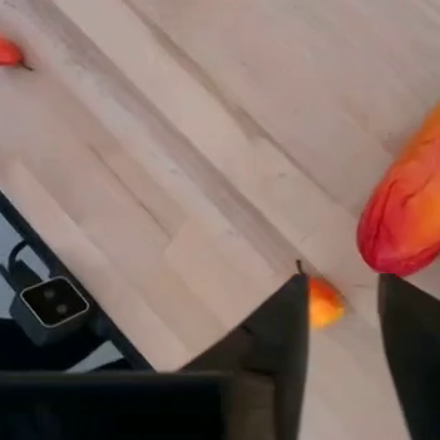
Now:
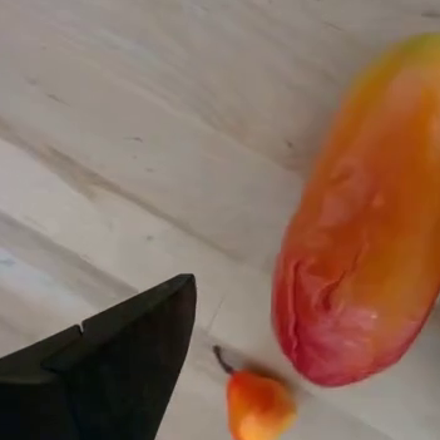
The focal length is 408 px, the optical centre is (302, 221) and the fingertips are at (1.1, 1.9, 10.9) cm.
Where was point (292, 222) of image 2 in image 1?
[392, 164]
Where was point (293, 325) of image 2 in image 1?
[379, 218]
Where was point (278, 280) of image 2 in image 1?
[377, 192]
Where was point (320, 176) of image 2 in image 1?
[415, 141]
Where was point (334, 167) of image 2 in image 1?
[424, 136]
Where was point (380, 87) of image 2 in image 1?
out of view
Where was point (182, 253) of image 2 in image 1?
[300, 190]
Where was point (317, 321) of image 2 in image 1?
[394, 217]
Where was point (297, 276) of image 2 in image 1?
[391, 188]
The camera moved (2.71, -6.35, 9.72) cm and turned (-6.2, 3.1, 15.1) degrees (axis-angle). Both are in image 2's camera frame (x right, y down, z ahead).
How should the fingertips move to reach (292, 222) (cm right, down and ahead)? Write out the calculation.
Match in image 1: (392, 164)
Lens distortion: small
Without the rotation = (392, 164) rotated by (6.2, -3.1, -15.1) degrees = (347, 100)
Parallax in y = 100 - 222 = -122 px
Pixels from centre = 100 - 221 = -121 px
Depth = (focal length * move down - pixels from centre * move ahead) / parallax = (408 * (-6.35) - (-121) * 9.72) / (-122) = (-2590.8 - (-1176.12)) / (-122) = -1414.68 / (-122) = 11.6 cm
Right of the camera = (x - centre x) * depth / focal length = (292 - 302) * 11.6 / 408 = -0.3 cm
Down from the camera = (y - centre y) * depth / focal length = (222 - 221) * 11.6 / 408 = 0.0 cm
From the fingertips = (right, down, depth) - fingertips = (-0.3, 0.0, 11.6) - (1.1, 1.9, 10.9) = (-1.4, -1.9, 0.7) cm
Between the fingers? maybe
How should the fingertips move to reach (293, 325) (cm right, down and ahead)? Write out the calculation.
Match in image 1: (379, 218)
Lens distortion: small
Without the rotation = (379, 218) rotated by (6.2, -3.1, -15.1) degrees = (348, 157)
Parallax in y = 157 - 325 = -168 px
Pixels from centre = 157 - 221 = -64 px
Depth = (focal length * move down - pixels from centre * move ahead) / parallax = (408 * (-6.35) - (-64) * 9.72) / (-168) = (-2590.8 - (-622.08)) / (-168) = -1968.72 / (-168) = 11.7 cm
Right of the camera = (x - centre x) * depth / focal length = (293 - 302) * 11.7 / 408 = -0.3 cm
Down from the camera = (y - centre y) * depth / focal length = (325 - 221) * 11.7 / 408 = 3.0 cm
From the fingertips = (right, down, depth) - fingertips = (-0.3, 3.0, 11.7) - (1.1, 1.9, 10.9) = (-1.4, 1.1, 0.8) cm
Between the fingers? maybe
